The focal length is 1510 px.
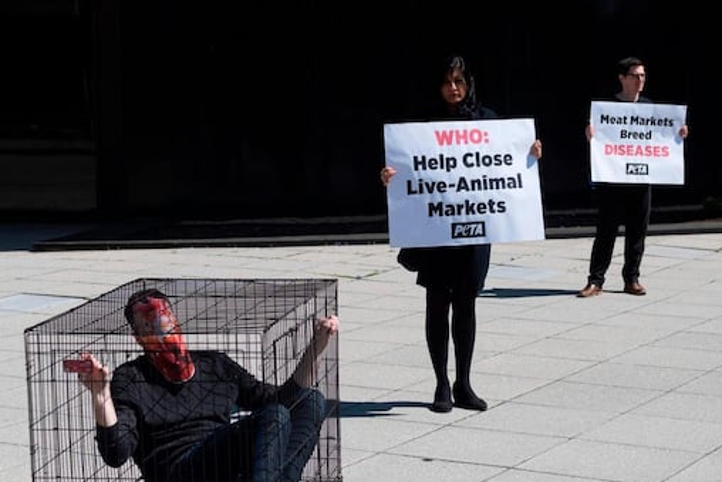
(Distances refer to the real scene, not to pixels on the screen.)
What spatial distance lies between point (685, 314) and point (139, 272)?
18.0 ft

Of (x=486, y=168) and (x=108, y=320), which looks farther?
(x=486, y=168)

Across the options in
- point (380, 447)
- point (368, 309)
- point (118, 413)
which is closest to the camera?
point (118, 413)

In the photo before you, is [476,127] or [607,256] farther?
[607,256]

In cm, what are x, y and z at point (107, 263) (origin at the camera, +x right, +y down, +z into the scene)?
(-255, 23, 1524)

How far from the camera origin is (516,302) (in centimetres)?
1235

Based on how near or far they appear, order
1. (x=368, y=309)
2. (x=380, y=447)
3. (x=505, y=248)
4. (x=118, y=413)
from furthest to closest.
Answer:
(x=505, y=248) > (x=368, y=309) > (x=380, y=447) > (x=118, y=413)

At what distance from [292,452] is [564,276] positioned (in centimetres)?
817

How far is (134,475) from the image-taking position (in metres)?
7.17

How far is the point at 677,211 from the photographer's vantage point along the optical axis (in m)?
18.0

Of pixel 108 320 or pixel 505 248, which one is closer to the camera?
pixel 108 320

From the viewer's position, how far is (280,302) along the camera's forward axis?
28.4 ft

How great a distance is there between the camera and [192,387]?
6.15 metres

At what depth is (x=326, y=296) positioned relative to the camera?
6821mm

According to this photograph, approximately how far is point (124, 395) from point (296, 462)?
2.40 feet

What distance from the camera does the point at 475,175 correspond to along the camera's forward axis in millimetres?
8636

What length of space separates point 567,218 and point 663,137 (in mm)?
4636

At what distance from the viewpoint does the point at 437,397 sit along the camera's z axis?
27.5ft

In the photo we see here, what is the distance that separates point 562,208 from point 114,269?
19.5 feet

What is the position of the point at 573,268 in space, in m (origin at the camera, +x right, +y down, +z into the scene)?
(2.04, 0.26, 14.39)

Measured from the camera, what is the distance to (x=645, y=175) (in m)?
12.8

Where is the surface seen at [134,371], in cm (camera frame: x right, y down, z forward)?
(-92, 53, 612)

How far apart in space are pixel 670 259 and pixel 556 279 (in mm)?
1719
